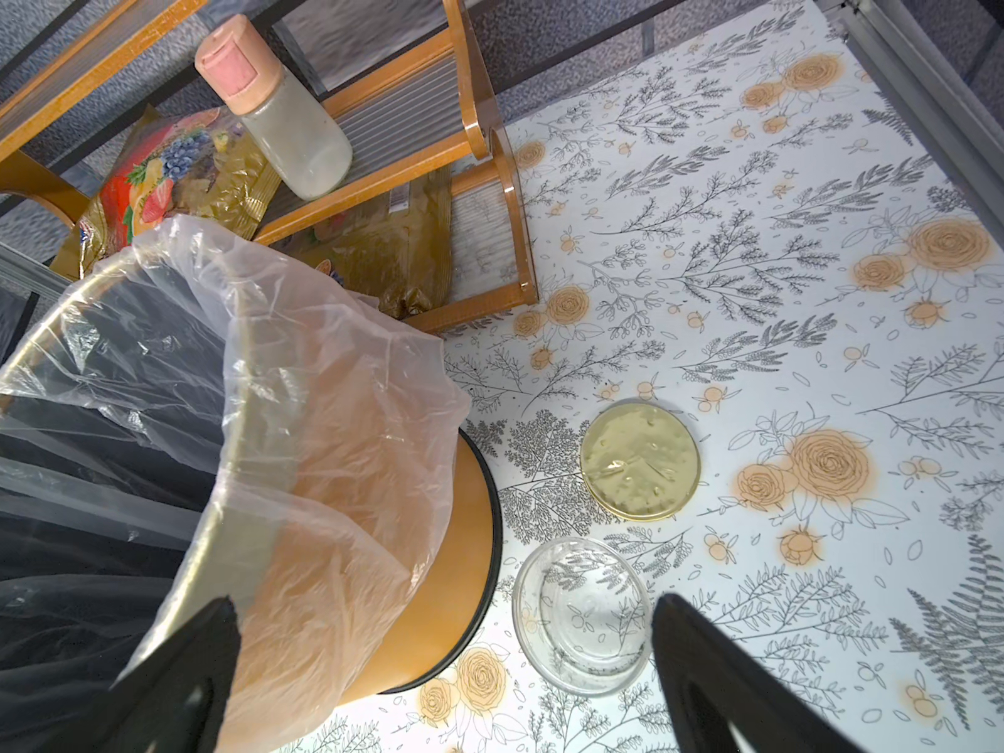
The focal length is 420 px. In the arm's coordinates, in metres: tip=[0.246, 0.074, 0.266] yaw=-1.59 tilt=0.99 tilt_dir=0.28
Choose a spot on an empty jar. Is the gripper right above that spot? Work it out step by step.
Empty jar: pixel (582, 620)
Spot straight below the gripper: (591, 612)
Gap right in the picture ≈ -0.008 m
Gap up in the picture ≈ -0.005 m
Picture right, in the arm's axes = (cos(yaw), sin(yaw)) = (cos(-1.59), sin(-1.59)) = (-0.019, -1.000)
Picture up, in the arm's axes = (-sin(yaw), cos(yaw)) = (1.000, -0.019)
Move = gap right × picture right + gap up × picture up = -0.008 × (-0.019, -1.000) + (-0.005) × (1.000, -0.019) = (-0.005, 0.008) m
Goal = tip + move = (0.246, 0.074) + (-0.005, 0.008) = (0.241, 0.082) m
Distance to move = √((-0.005)² + 0.008²) = 0.009 m
Lined up (within 0.02 m)? 0.009 < 0.02, so yes
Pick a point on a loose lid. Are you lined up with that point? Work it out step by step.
Loose lid: pixel (639, 460)
Spot straight below the gripper: (591, 612)
Gap right in the picture ≈ 0.050 m
Gap up in the picture ≈ 0.097 m
Picture right, in the arm's axes = (cos(yaw), sin(yaw)) = (cos(-1.59), sin(-1.59)) = (-0.019, -1.000)
Picture up, in the arm's axes = (-sin(yaw), cos(yaw)) = (1.000, -0.019)
Move = gap right × picture right + gap up × picture up = 0.050 × (-0.019, -1.000) + 0.097 × (1.000, -0.019) = (0.096, -0.052) m
Goal = tip + move = (0.246, 0.074) + (0.096, -0.052) = (0.342, 0.022) m
Distance to move = √(0.096² + (-0.052)²) = 0.109 m
Lined up (within 0.02 m)? 0.109 ≥ 0.02, so no
